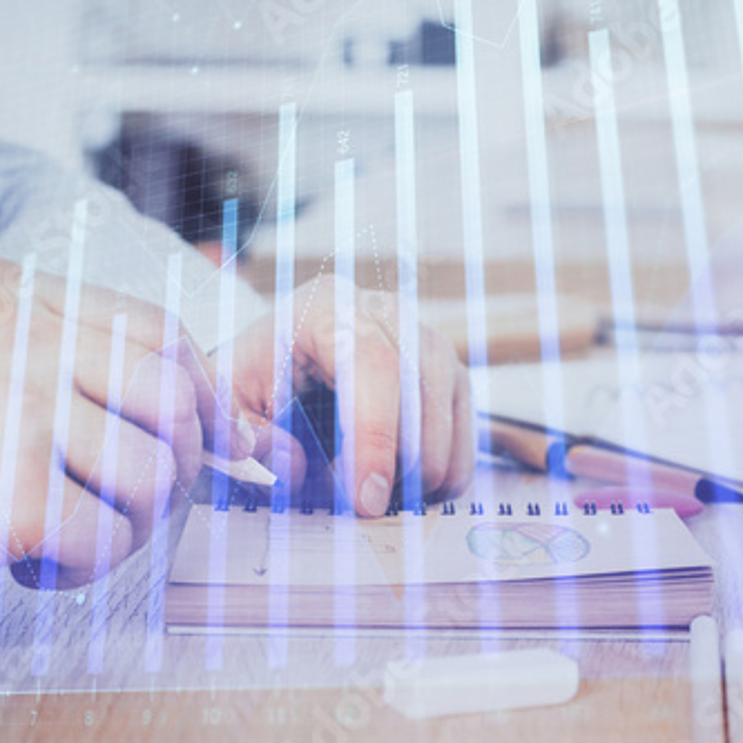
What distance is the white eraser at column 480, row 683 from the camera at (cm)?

The white eraser at column 480, row 683 is at a depth of 26.6 cm.

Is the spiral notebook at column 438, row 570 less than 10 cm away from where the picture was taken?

No.

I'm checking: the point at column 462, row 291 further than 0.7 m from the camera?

No.

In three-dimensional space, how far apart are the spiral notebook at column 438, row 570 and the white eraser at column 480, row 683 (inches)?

The Euclidean distance from the spiral notebook at column 438, row 570 to the white eraser at column 480, row 683 measures 1.7 in.

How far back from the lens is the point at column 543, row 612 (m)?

The distance between the lens and the point at column 543, row 612 is 0.286 m.

